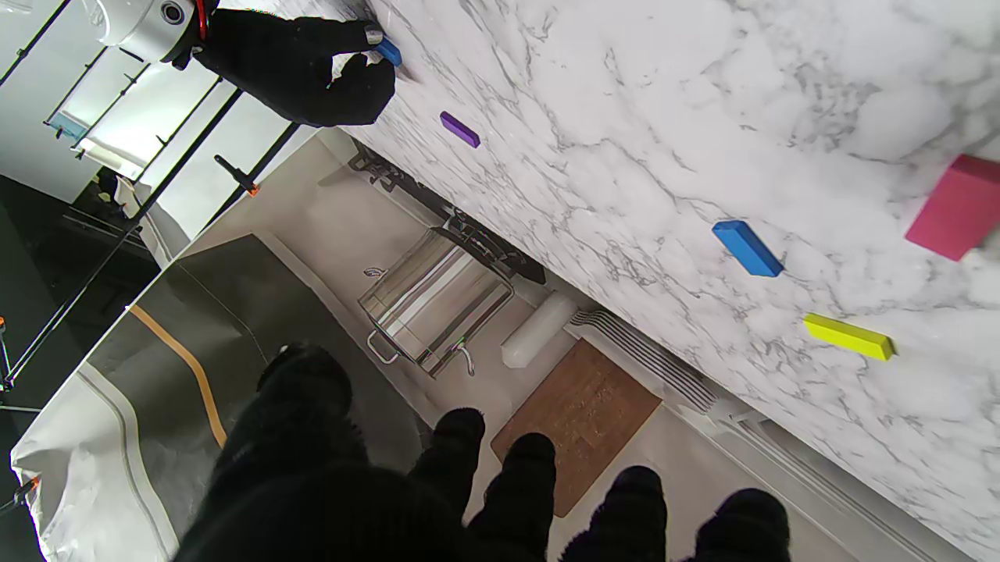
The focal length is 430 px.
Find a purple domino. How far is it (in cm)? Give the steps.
Pixel: (449, 122)
Edge pixels: (441, 115), (479, 144)
Span in the image = √((479 − 441)² + (144 − 115)²) = 48 px
True span ≈ 4.7 cm
Depth = focal length × true span / span in the image = 430 × 4.7 / 48 = 42.1 cm
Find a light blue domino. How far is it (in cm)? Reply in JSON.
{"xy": [734, 232], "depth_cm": 24.5}
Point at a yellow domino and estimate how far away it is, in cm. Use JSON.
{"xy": [848, 336], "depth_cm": 25.3}
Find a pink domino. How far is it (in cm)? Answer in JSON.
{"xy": [956, 221], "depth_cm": 14.3}
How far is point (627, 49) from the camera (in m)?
0.190
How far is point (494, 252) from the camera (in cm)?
86.2
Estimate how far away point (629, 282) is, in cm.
48.8
